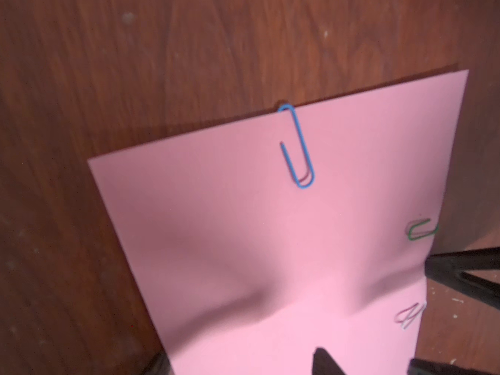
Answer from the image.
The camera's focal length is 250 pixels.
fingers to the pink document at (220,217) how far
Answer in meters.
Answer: The gap is 0.051 meters.
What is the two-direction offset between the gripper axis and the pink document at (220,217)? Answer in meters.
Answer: Move the gripper 0.008 meters to the left and 0.048 meters up.
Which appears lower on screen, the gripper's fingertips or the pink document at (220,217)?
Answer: The gripper's fingertips are lower in the frame.
